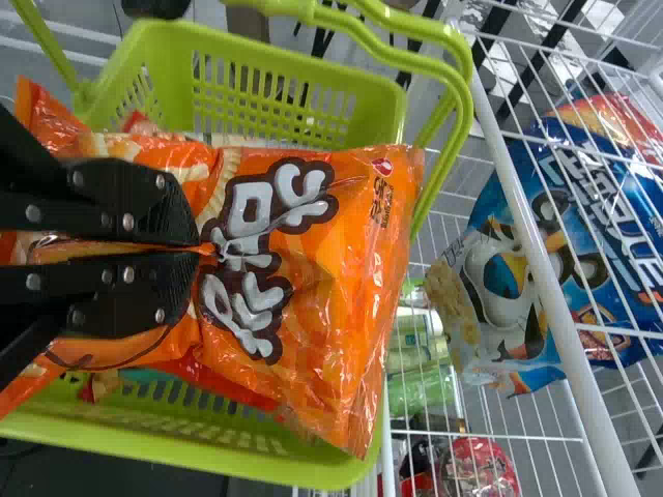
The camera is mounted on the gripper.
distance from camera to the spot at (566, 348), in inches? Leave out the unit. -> 8
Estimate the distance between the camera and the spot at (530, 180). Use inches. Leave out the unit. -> 17
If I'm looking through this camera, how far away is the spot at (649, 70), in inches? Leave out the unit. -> 18
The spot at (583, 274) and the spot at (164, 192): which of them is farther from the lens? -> spot at (583, 274)
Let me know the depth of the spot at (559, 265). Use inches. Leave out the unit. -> 15
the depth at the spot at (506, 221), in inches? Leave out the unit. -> 18
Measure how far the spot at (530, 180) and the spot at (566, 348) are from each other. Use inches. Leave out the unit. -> 11
